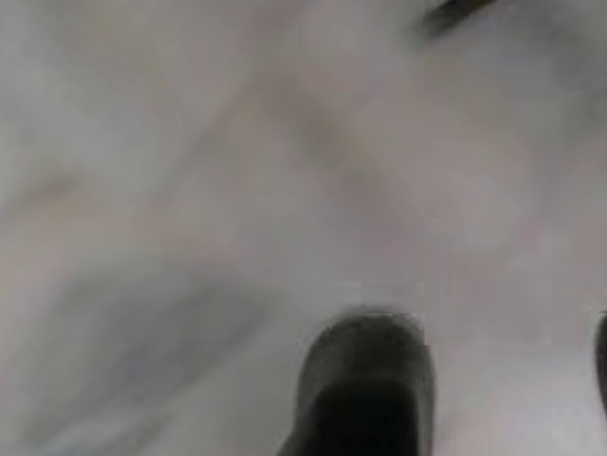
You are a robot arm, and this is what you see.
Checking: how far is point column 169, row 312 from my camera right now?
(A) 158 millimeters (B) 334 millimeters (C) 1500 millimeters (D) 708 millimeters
D
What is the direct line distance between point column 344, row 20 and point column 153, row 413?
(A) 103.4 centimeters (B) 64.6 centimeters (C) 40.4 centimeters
C
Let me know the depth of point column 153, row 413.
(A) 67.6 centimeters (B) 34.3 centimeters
A
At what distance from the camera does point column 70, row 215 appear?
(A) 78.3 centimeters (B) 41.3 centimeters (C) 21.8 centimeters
A
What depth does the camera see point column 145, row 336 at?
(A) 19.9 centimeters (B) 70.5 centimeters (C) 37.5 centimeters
B
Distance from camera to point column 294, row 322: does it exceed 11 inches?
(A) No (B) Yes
B
